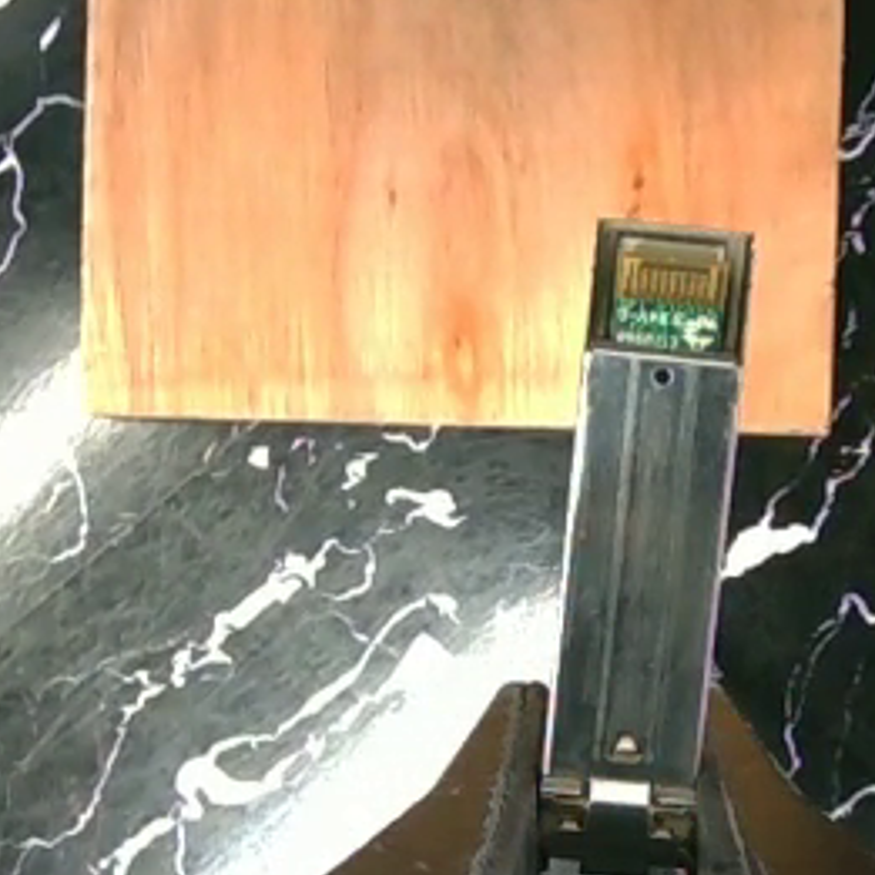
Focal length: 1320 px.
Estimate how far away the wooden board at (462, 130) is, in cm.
38.9
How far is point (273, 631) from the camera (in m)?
0.403
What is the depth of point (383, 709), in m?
0.404
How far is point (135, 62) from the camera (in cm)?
38.4
